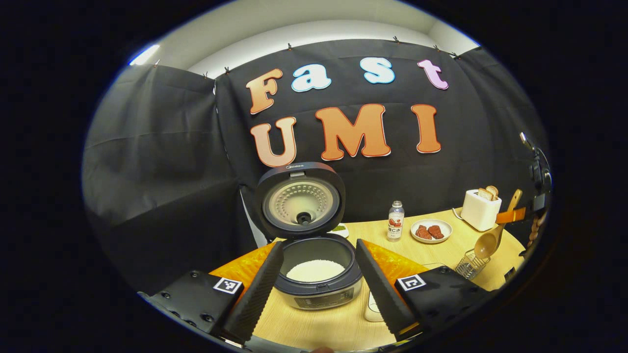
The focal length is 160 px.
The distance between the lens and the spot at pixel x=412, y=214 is 74.7 cm.
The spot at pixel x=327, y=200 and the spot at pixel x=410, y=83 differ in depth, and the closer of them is the spot at pixel x=327, y=200.
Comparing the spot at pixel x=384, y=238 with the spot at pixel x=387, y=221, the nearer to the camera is the spot at pixel x=384, y=238.
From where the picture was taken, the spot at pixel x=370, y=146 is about 72.5 cm away.
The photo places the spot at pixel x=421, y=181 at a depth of 68.0 cm.
